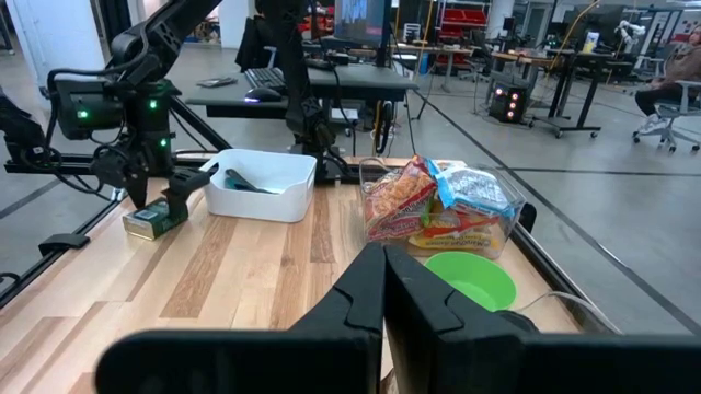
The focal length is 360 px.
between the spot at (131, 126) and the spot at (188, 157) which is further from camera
the spot at (188, 157)
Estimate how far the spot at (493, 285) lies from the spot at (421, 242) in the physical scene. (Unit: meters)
0.129 m
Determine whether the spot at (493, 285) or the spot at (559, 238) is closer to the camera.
the spot at (493, 285)
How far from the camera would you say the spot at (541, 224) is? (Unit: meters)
2.467 m
